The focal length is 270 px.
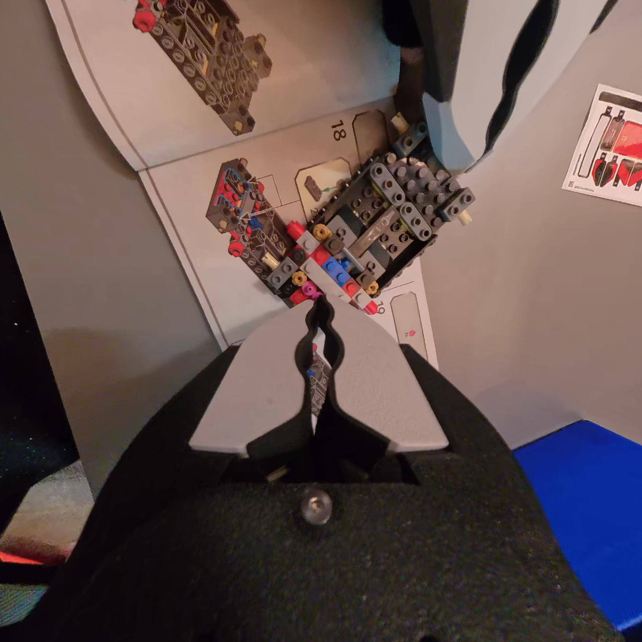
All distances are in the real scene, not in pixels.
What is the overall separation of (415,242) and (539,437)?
20.8 cm

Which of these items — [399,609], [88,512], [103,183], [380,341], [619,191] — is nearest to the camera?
[399,609]

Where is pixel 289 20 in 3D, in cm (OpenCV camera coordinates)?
(-1.3, -12.0, 10.8)

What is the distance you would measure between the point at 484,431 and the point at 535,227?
0.533ft

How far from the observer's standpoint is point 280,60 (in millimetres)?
110

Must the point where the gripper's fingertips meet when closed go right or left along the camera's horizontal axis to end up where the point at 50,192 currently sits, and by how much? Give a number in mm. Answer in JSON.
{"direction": "left", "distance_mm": 123}

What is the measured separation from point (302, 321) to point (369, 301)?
0.058m

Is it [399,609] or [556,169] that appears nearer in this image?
[399,609]

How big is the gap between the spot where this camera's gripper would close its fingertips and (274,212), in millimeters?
52

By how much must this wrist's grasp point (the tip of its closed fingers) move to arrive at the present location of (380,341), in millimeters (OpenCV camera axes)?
(22, 17, -47)

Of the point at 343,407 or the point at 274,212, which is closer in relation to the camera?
the point at 343,407

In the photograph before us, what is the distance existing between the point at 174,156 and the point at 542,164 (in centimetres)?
20.0

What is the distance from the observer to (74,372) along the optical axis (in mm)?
149

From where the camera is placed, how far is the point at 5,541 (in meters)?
0.951

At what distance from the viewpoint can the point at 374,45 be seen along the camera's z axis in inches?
4.69

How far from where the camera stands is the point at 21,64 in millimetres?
110

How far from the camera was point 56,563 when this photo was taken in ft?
3.350

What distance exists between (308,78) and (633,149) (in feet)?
0.655

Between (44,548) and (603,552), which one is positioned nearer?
(603,552)

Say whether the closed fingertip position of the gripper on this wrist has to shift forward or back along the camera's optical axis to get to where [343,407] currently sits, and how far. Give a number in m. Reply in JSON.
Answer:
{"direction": "back", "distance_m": 0.071}

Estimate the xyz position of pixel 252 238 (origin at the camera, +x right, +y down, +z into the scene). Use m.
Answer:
(-0.036, -0.044, 0.142)

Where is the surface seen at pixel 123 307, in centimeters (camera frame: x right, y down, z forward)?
(-10.5, -0.7, 14.4)

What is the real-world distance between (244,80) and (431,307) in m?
0.150

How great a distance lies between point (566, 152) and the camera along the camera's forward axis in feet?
0.515

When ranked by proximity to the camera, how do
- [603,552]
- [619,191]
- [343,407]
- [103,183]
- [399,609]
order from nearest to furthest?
1. [399,609]
2. [343,407]
3. [103,183]
4. [603,552]
5. [619,191]

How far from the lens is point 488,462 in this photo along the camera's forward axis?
0.197 ft

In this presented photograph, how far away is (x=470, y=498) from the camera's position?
0.177 ft
